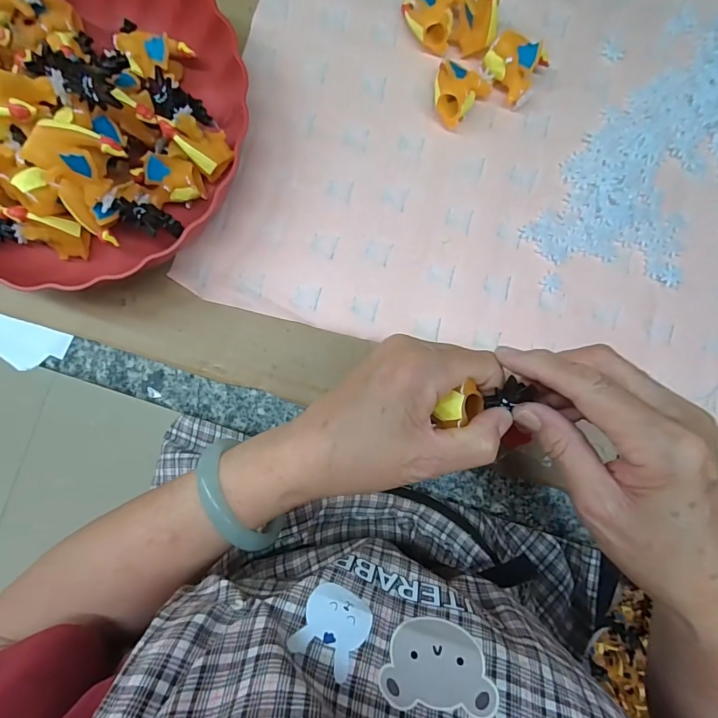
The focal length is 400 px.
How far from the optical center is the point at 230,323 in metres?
0.300

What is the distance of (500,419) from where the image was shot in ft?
0.658

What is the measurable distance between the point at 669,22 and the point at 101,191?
44.9 cm

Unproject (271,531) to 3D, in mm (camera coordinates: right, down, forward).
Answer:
(-49, 97, 223)

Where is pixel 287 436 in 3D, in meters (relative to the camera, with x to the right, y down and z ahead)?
(-0.037, 0.041, 0.208)

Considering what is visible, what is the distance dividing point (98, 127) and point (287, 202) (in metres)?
0.122

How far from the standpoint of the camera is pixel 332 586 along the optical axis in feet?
0.646

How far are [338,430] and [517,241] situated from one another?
216 mm

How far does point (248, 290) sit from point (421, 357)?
167mm

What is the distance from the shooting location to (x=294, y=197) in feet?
1.037

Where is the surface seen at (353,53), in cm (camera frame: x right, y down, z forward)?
(-0.4, -24.1, 32.9)

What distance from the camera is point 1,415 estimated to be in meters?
1.538

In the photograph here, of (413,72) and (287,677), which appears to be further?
(413,72)

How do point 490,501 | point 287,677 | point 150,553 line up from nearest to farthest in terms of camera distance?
point 287,677 < point 150,553 < point 490,501

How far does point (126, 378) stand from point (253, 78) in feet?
0.815

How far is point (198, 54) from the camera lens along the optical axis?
31.3 cm

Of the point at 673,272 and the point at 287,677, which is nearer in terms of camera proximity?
the point at 287,677

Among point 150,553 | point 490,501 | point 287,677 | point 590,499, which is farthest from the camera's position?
point 490,501

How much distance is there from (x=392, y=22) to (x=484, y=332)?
0.256m

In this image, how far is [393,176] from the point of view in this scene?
1.042 ft

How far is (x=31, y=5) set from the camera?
0.291 m

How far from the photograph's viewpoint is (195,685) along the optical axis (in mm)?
151

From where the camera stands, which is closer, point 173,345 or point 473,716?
point 473,716
